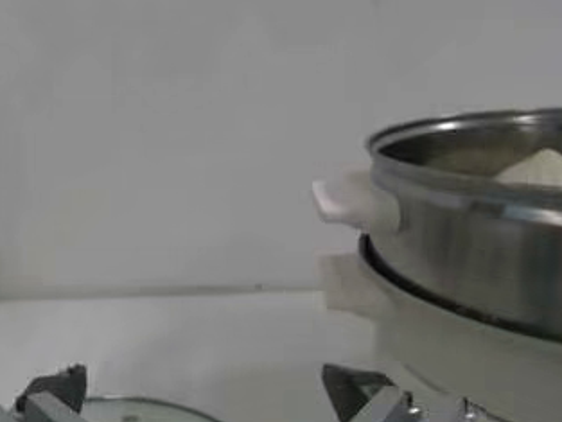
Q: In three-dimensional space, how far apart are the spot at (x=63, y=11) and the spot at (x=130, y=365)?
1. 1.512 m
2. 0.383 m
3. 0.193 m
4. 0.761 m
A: 2.
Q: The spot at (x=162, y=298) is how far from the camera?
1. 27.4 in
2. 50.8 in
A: 1.
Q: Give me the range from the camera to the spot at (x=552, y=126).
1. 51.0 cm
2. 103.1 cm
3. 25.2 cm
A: 1.
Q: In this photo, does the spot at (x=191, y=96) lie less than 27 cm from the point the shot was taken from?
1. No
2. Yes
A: 1.
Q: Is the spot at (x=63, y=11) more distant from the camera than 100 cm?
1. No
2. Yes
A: 1.
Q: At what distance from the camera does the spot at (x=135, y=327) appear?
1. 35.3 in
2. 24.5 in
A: 2.
